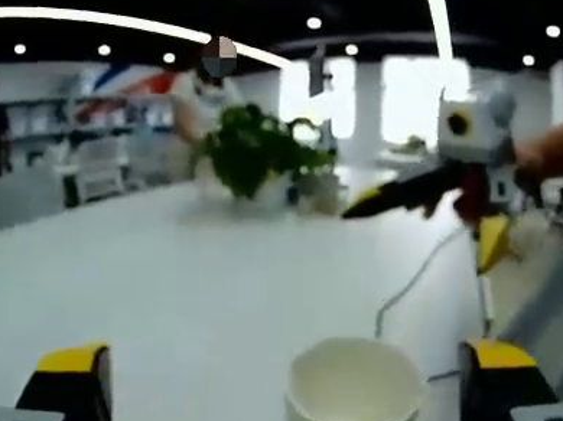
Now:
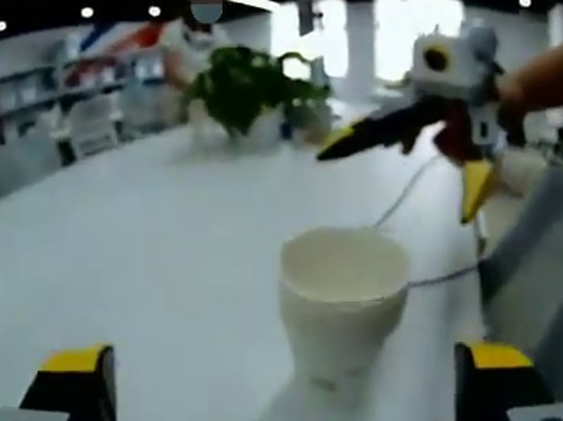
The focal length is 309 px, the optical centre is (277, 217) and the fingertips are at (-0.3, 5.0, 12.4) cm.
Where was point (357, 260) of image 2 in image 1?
[366, 374]
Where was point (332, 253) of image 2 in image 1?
[342, 365]
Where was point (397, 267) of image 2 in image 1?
[408, 386]
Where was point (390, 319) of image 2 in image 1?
out of view
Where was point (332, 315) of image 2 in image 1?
out of view
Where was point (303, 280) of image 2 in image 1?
[311, 397]
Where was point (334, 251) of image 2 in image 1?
[344, 363]
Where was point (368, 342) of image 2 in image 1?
out of view
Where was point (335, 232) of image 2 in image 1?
[345, 344]
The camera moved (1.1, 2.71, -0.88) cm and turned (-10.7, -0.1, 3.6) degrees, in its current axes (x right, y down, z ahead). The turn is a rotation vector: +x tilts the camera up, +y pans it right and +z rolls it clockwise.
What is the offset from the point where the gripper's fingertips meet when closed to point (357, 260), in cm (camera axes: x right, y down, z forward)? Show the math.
In image 1: (366, 374)
Lens distortion: too large to triangulate
Estimated depth ~ 16.0 cm
Right of the camera ~ 4.3 cm
Down from the camera ~ 2.3 cm
From the fingertips = (right, down, depth) - fingertips = (4.3, 2.3, 16.0) - (-0.3, 5.0, 12.4) = (4.6, -2.7, 3.6) cm
Between the fingers? no
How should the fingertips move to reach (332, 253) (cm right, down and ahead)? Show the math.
In image 1: (342, 365)
Lens distortion: too large to triangulate
Estimated depth ~ 16.8 cm
Right of the camera = (x - centre x) * depth / focal length = (332 - 277) * 16.8 / 309 = 3.0 cm
Down from the camera = (y - centre y) * depth / focal length = (253 - 217) * 16.8 / 309 = 2.0 cm
From the fingertips = (right, down, depth) - fingertips = (3.0, 2.0, 16.8) - (-0.3, 5.0, 12.4) = (3.3, -3.0, 4.4) cm
Between the fingers? no
